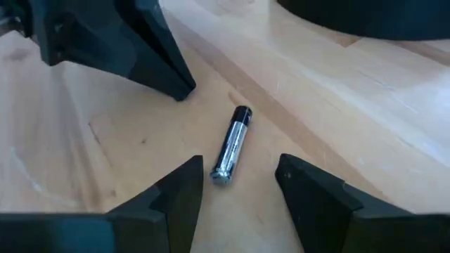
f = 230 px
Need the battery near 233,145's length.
My estimate is 0.045 metres.
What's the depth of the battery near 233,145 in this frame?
Maybe 0.111 metres.
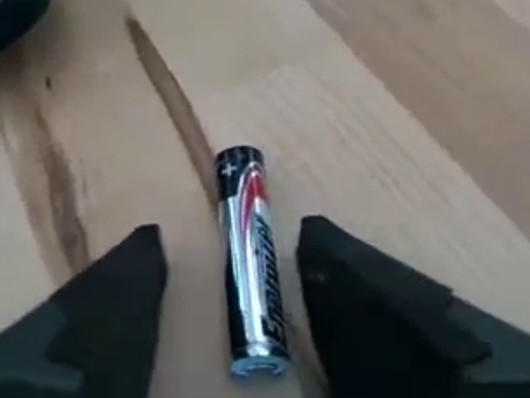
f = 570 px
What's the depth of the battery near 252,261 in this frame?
Maybe 0.097 metres.
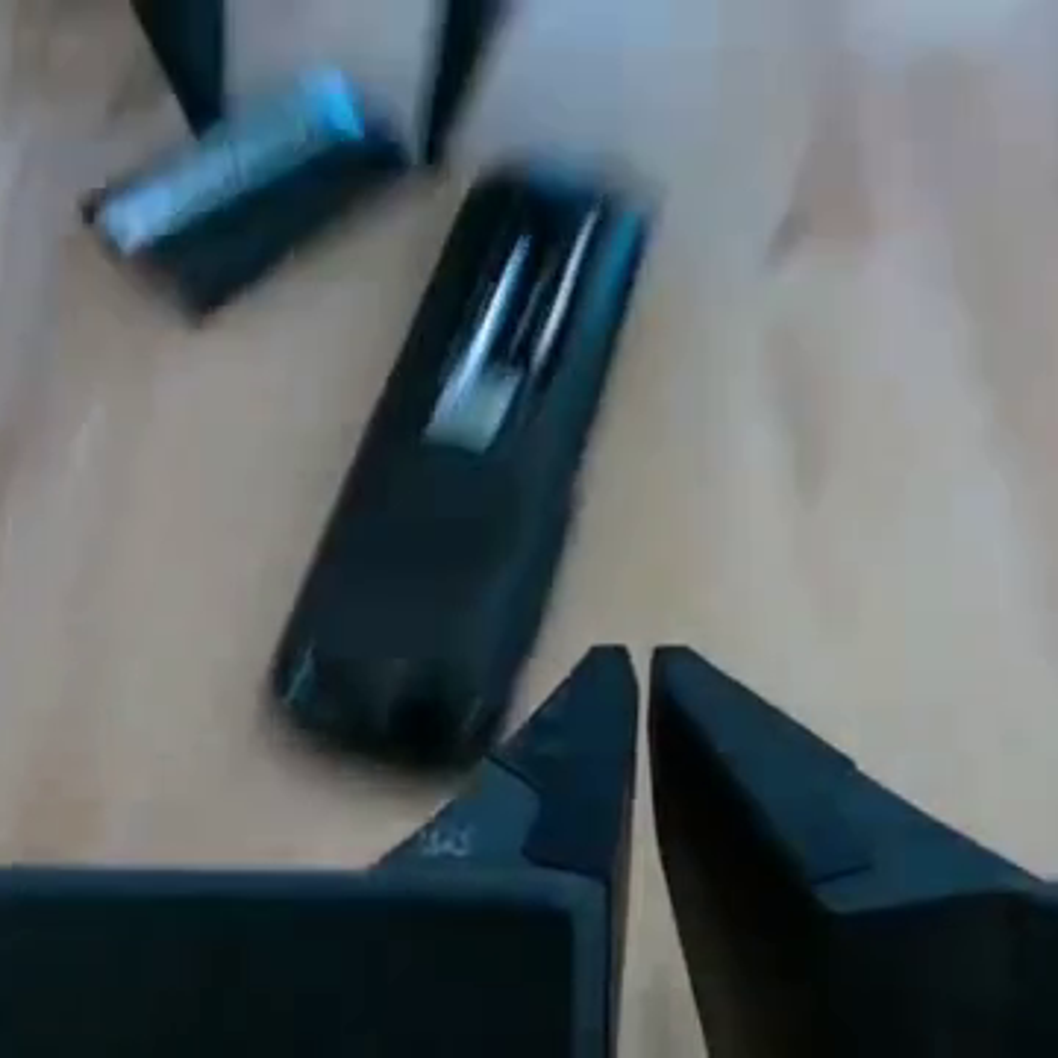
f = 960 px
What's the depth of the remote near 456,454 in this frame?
Maybe 0.182 metres.
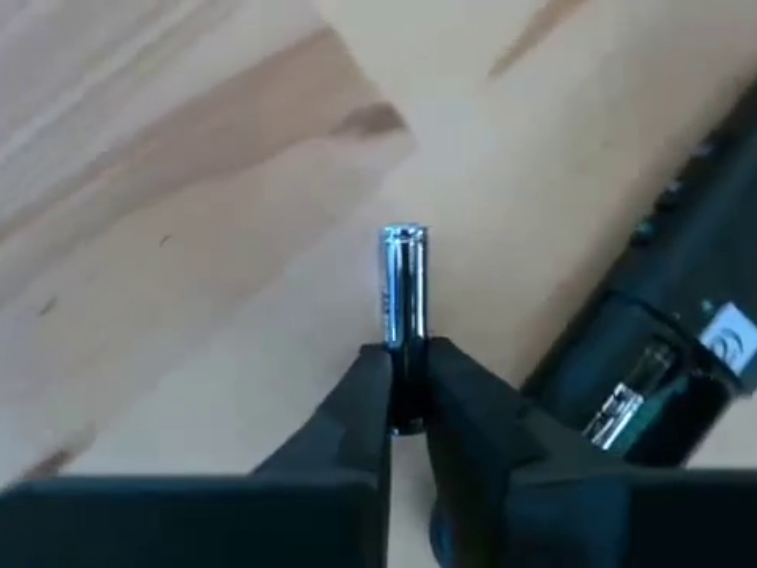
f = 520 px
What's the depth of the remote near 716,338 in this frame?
Maybe 0.093 metres.
